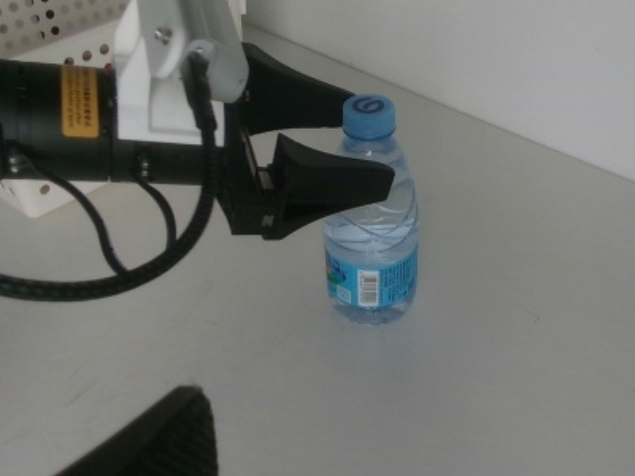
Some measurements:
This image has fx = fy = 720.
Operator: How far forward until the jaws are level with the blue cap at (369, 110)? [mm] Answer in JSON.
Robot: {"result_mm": 327}
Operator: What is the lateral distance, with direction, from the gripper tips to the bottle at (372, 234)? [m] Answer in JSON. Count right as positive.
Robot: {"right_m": -0.025}
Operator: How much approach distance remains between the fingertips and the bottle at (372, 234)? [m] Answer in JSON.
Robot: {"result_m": 0.331}
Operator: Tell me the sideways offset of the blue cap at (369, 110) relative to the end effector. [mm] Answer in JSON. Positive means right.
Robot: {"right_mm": -25}
